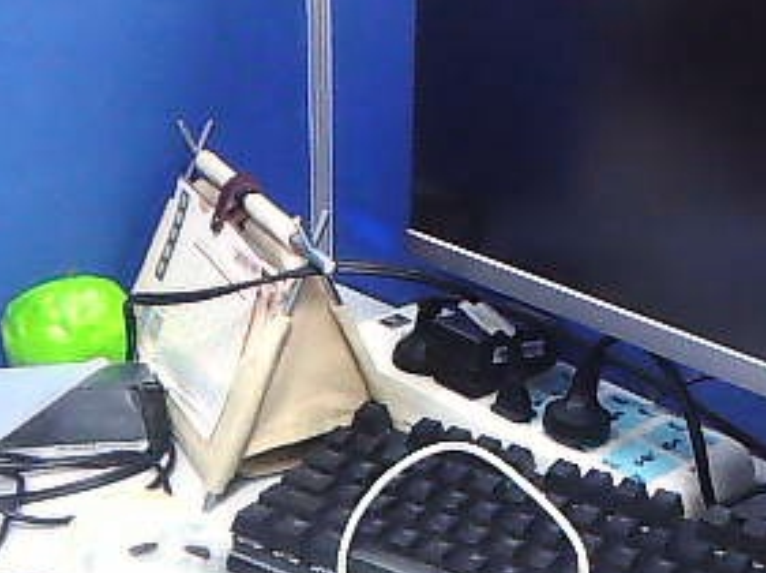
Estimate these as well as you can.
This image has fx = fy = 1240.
Q1. The green ball at (x=58, y=320) — how long is it?
A1. 73 mm

Q2. Would the green ball at (x=58, y=320) make it through a 30 mm-wide passage? Return a boolean.
A2. false

Q3. Tell me how far into the scene the green ball at (x=58, y=320) sits, measured from the camera.
A3. 743 mm

